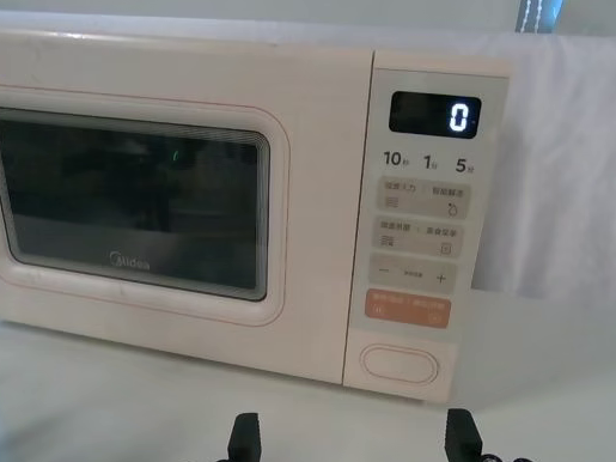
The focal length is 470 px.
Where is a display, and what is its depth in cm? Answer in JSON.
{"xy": [433, 115], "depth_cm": 28.0}
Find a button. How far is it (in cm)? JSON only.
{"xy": [388, 362], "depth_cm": 34.7}
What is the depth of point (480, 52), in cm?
57.5
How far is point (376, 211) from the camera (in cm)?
30.8
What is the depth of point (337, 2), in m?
0.77
